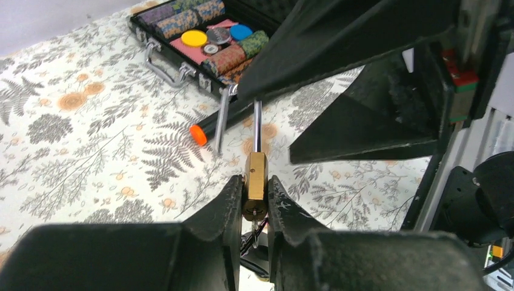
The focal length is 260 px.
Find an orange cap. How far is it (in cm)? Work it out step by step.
Location: (195, 130)
Endpoints: (192, 125), (204, 144)
Span in the image = √((204 − 192)² + (144 − 125)²) = 22 px
True span ≈ 3.3 cm
Depth = focal length × true span ÷ span in the image = 260 × 3.3 ÷ 22 = 39.0 cm
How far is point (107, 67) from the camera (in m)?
0.479
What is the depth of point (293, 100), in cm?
48.2
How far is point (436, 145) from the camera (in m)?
0.134
